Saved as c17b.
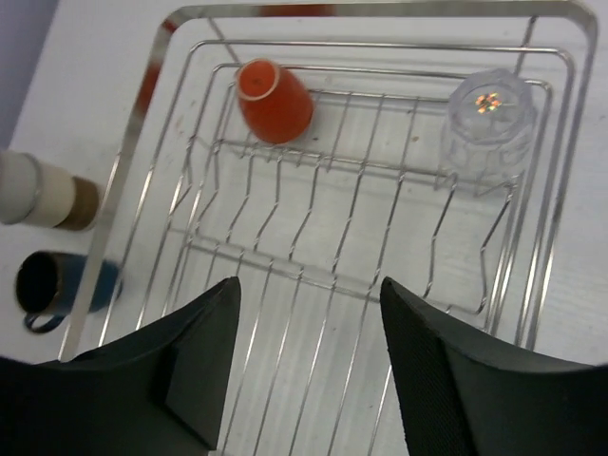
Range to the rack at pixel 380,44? 34.1 centimetres from the camera.
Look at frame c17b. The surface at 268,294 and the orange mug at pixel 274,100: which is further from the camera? That's the surface at 268,294.
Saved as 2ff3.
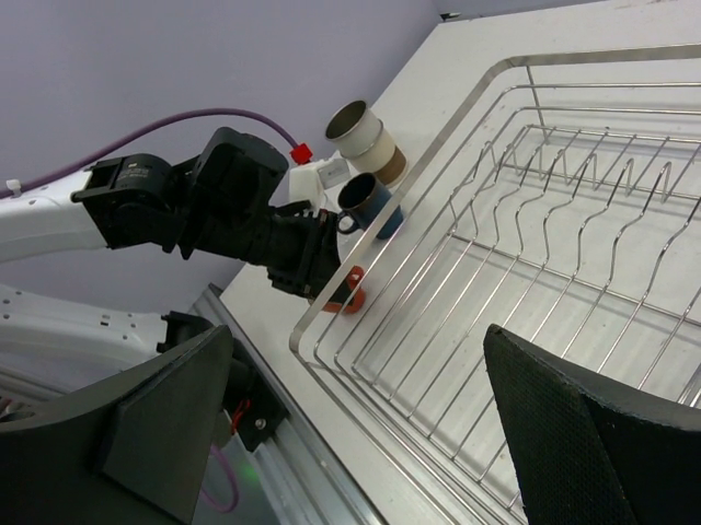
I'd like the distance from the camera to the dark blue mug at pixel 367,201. Roughly 54.8 centimetres from the viewpoint.
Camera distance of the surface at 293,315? Close to 64.6 centimetres.
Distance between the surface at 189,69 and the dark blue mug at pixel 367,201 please Best guess: 39.7 centimetres.
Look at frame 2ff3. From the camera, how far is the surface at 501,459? Depth: 36.6 centimetres.
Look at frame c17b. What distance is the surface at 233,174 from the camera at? Approximately 38.8 centimetres.
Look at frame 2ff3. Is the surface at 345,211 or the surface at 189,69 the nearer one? Pretty sure it's the surface at 345,211.
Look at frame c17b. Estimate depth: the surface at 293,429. Roughly 32.4 centimetres.
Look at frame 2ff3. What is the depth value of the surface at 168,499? Depth: 9.9 centimetres.
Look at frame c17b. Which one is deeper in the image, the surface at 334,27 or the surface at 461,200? The surface at 334,27 is more distant.
